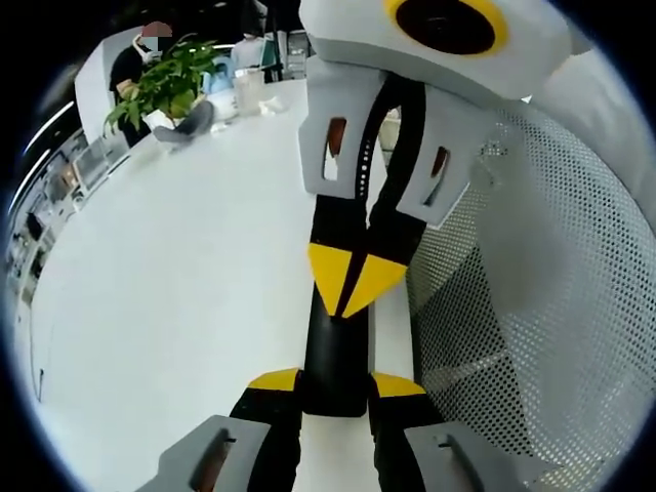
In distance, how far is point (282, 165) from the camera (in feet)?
0.836

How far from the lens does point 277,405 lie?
7.3 cm

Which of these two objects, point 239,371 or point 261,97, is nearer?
point 239,371

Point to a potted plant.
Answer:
(164, 88)

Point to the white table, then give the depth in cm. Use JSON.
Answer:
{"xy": [183, 287], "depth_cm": 15.1}

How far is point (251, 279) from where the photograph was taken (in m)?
0.157

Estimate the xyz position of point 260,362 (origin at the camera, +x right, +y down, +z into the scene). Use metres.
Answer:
(-0.050, 0.062, 0.122)

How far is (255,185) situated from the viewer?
230 millimetres

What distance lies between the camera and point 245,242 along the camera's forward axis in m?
0.178

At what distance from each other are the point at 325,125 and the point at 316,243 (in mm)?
47

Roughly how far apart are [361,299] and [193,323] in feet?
0.421

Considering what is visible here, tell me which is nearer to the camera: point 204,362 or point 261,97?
point 204,362

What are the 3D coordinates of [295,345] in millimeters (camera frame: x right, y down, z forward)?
(-28, 51, 129)

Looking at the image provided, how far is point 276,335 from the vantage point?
0.133m

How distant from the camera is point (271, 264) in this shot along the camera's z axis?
16.5 centimetres

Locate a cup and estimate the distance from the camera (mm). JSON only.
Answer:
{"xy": [249, 90], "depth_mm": 365}

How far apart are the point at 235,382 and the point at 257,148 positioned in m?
0.329

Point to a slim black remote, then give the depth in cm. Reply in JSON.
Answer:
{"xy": [332, 349], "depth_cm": 11.4}

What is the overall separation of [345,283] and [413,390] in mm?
59

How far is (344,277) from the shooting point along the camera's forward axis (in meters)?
0.096

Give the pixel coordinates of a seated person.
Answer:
[137, 62]

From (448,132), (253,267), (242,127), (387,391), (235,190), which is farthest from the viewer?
(242,127)
